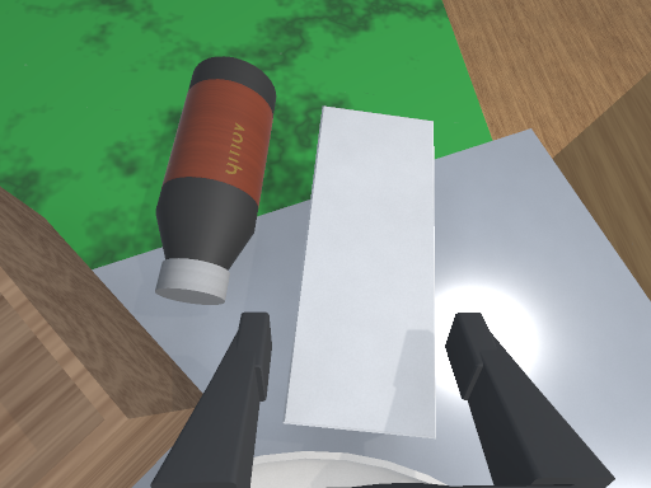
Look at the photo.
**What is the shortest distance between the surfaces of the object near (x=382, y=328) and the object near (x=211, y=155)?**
25 mm

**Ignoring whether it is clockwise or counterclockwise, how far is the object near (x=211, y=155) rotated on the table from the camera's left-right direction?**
85°

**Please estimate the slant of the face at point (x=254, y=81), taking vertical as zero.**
52°

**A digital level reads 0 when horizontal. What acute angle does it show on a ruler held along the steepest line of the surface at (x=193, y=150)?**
16°

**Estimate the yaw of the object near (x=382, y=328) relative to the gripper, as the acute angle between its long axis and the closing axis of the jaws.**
84°

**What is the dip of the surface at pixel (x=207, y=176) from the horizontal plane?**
7°

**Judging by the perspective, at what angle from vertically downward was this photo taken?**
22°

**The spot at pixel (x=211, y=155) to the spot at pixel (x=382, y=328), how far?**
105 mm

